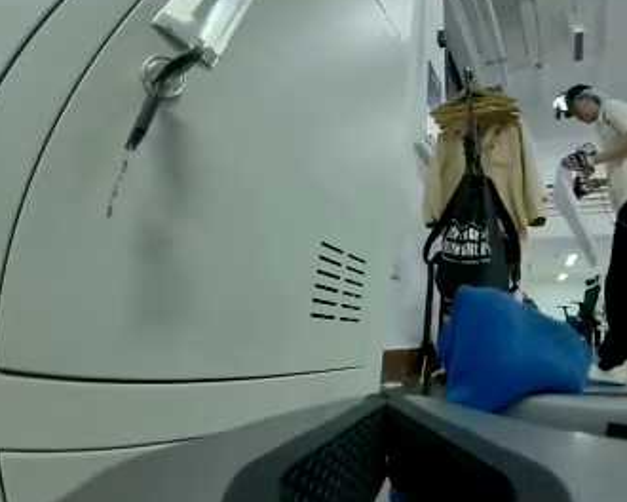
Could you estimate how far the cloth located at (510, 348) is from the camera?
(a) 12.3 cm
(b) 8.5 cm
(b) 8.5 cm

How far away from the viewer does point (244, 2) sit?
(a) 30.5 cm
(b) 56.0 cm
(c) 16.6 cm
(c) 16.6 cm

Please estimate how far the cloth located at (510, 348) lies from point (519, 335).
0.7 cm

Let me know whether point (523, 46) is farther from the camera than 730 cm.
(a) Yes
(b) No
(b) No

